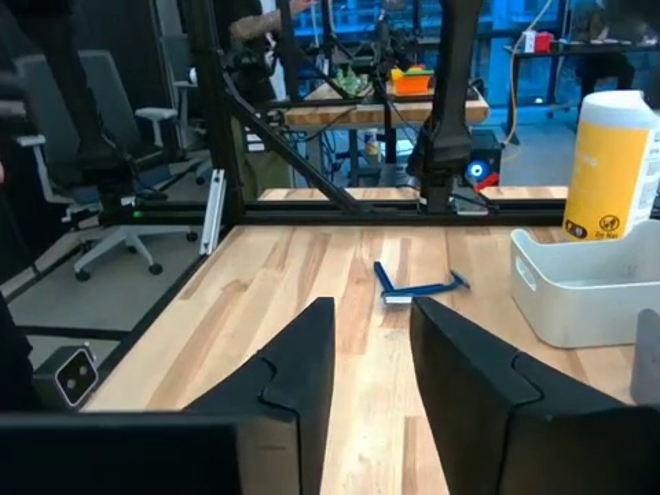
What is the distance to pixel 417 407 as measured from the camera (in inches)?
16.33

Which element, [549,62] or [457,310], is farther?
[549,62]

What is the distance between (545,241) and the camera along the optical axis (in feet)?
2.213

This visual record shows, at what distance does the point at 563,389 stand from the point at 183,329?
21.19 inches

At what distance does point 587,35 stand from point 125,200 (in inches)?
158.21

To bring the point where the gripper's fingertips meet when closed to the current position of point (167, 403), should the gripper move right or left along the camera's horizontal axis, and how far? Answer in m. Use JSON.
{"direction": "left", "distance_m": 0.173}

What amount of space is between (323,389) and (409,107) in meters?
1.729

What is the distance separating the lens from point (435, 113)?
0.667m

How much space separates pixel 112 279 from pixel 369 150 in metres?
1.754

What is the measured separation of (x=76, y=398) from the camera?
0.429 meters

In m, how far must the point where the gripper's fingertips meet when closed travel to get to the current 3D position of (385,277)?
0.508

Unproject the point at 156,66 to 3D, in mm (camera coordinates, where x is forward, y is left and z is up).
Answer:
(3110, 1205, 1253)

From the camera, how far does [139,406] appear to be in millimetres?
442

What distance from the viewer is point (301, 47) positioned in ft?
6.388

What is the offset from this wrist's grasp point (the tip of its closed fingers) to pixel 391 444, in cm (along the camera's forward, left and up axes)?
(27.3, -4.0, -15.1)

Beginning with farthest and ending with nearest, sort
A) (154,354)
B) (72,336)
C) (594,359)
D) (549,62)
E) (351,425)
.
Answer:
(549,62) > (72,336) > (154,354) > (594,359) > (351,425)

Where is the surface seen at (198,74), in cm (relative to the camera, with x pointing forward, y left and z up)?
(68.9, 20.1, 26.5)

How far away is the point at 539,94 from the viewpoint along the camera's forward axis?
4088 millimetres

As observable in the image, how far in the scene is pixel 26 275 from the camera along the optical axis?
7.834ft

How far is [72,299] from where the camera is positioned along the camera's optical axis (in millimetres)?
2180

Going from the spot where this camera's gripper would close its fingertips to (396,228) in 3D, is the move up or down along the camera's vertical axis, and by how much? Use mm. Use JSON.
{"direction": "up", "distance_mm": 50}

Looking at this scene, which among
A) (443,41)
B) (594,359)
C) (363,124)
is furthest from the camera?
(363,124)

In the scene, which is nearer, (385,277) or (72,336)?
(385,277)

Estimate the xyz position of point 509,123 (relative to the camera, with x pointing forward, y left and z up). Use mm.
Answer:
(3664, -1482, 1028)

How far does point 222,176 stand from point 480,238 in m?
0.438

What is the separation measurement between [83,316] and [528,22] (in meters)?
4.068

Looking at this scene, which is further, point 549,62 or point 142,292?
point 549,62
